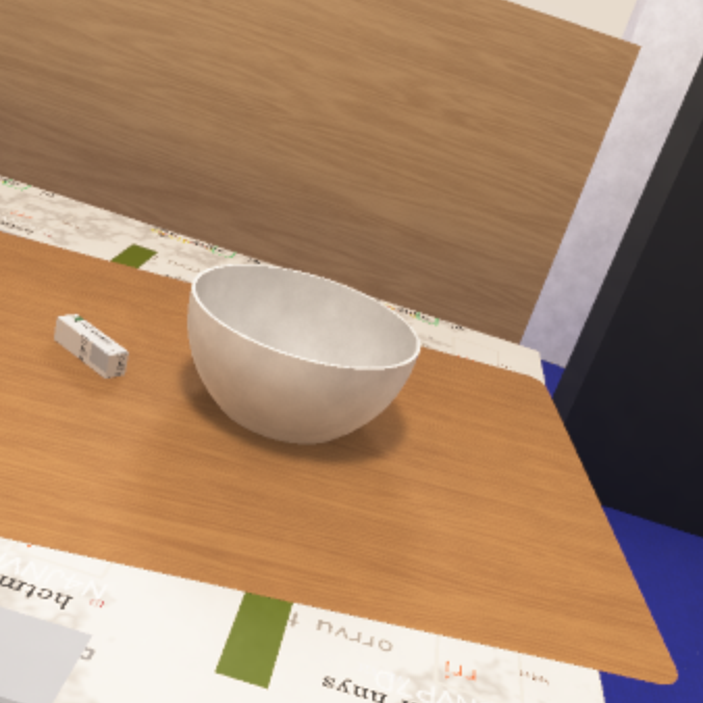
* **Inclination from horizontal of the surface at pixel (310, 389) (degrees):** 81°
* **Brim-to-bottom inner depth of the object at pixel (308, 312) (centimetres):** 7.8 centimeters
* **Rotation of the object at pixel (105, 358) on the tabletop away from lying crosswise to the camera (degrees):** 40°
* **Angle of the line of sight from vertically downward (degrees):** 68°
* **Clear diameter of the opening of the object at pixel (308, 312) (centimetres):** 16.5 centimeters
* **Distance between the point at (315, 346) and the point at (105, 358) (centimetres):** 17.4 centimeters
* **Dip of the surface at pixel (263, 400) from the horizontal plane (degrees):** 69°
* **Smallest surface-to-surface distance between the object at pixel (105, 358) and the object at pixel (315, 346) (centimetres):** 4.4 centimeters
